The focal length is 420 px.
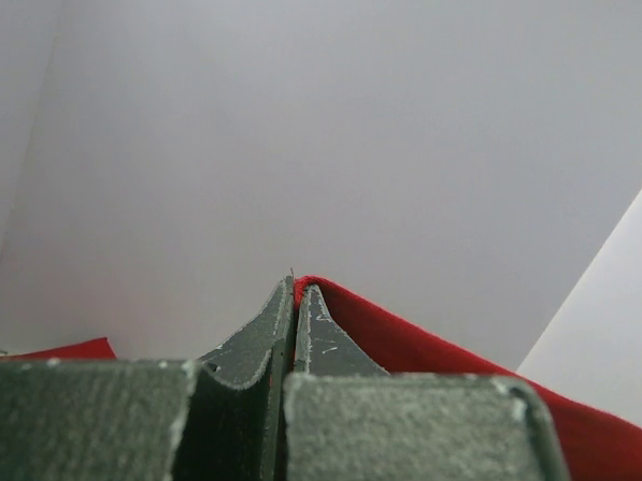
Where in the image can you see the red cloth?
(438,356)

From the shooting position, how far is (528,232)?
0.952 meters

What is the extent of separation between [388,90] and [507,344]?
2.306 ft

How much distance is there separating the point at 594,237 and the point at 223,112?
34.72 inches

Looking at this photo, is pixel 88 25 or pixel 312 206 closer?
pixel 88 25

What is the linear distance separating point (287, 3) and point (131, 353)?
2.450 ft

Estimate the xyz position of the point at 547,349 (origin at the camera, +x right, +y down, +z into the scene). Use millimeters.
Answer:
(565, 272, 1044)

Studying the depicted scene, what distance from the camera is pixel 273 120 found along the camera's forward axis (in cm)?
76.7

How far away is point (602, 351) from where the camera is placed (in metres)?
0.924

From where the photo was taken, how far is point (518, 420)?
0.031 metres

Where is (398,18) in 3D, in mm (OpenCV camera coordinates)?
(135, -388, 732)

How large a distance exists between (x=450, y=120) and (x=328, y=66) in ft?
0.858

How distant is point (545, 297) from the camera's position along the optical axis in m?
1.032

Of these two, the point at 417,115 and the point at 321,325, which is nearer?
the point at 321,325

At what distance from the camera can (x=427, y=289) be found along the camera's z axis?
3.153 ft

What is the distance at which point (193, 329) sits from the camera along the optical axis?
88.9 cm

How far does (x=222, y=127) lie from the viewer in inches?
29.77

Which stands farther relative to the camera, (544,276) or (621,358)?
(544,276)
